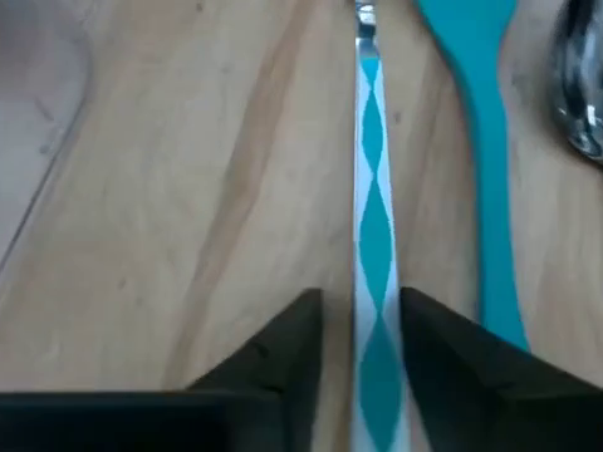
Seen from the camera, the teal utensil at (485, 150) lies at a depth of ninety-six millimetres.
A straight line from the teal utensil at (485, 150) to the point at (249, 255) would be sixty-one millimetres long.
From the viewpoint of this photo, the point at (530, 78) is one hundred five millimetres away.
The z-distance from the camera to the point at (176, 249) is ninety-two millimetres.
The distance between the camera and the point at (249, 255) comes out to ninety-three millimetres.
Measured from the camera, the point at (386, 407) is eighty-seven millimetres away.
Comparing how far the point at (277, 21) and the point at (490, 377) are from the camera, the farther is the point at (277, 21).
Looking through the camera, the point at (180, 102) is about ninety-eight millimetres away.
